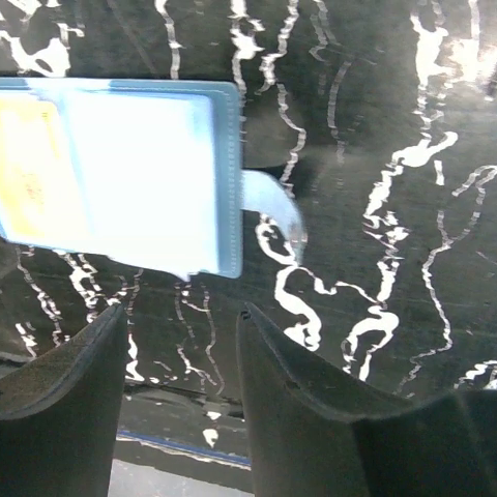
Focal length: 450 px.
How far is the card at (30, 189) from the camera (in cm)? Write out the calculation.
Real size ≈ 8.9 cm
Edges: (1, 93), (47, 245)
Apparent size = sqrt((47 - 1)^2 + (245 - 93)^2) = 159 px
Depth = focal length * real size / apparent size = 450 * 8.9 / 159 = 25.2 cm
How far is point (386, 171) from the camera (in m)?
0.188
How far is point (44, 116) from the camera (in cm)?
21.3
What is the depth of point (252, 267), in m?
0.245
